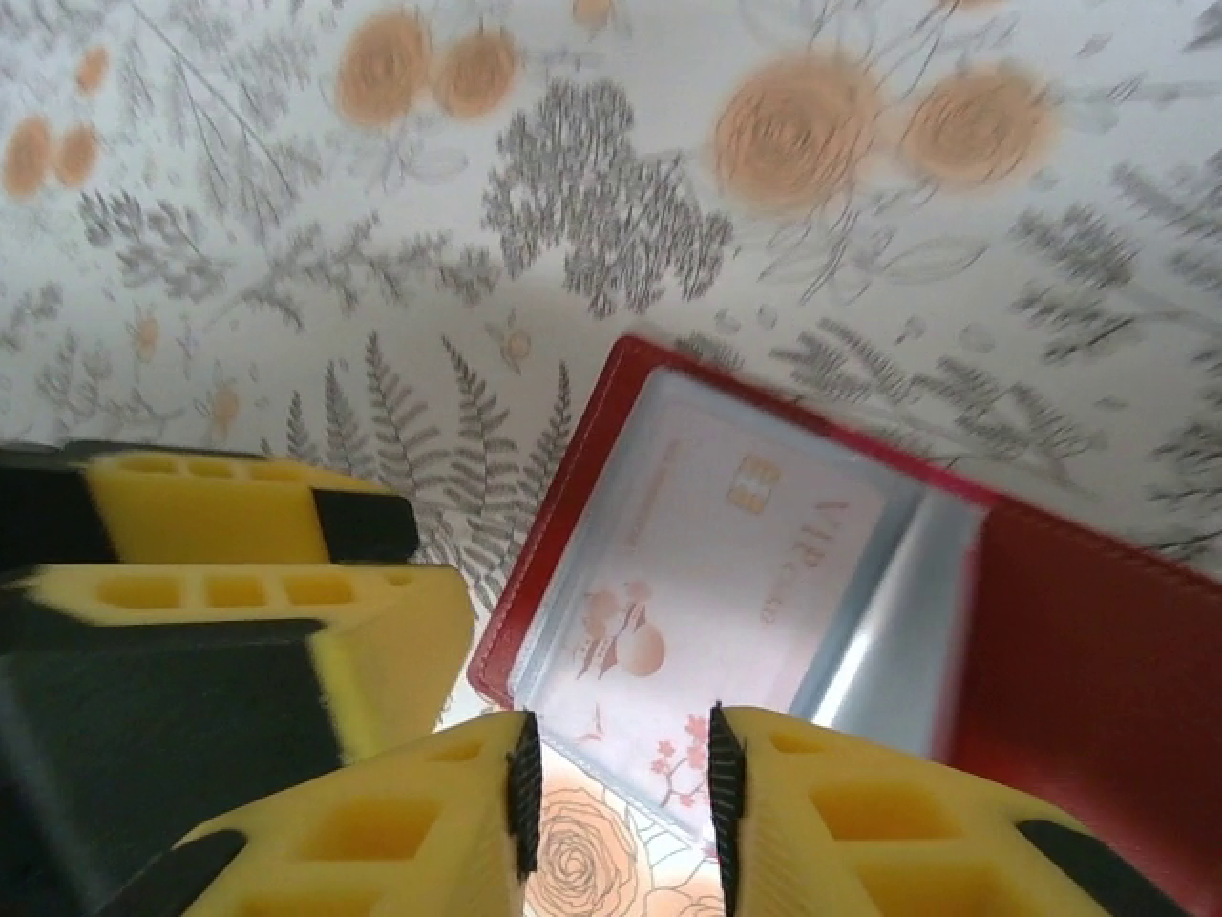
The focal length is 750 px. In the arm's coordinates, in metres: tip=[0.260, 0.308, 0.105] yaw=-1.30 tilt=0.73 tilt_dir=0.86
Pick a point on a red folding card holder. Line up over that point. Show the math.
Red folding card holder: at (1089, 711)
Where the gripper would land: (782, 666)
Error right in the picture: about 0.059 m
Error up in the picture: about -0.008 m
Picture right, in the arm's axes = (cos(yaw), sin(yaw)) = (cos(-1.30), sin(-1.30)) = (0.267, -0.964)
Picture up, in the arm's axes = (-sin(yaw), cos(yaw)) = (0.964, 0.267)
Move = error right * picture right + error up * picture up = 0.059 * (0.267, -0.964) + (-0.008) * (0.964, 0.267) = (0.008, -0.059) m
Goal = tip + move = (0.260, 0.308) + (0.008, -0.059) = (0.268, 0.249) m
Distance to move = sqrt(0.008^2 + (-0.059)^2) = 0.060 m
Lined up already (within 0.02 m)? 0.060 >= 0.02, so no
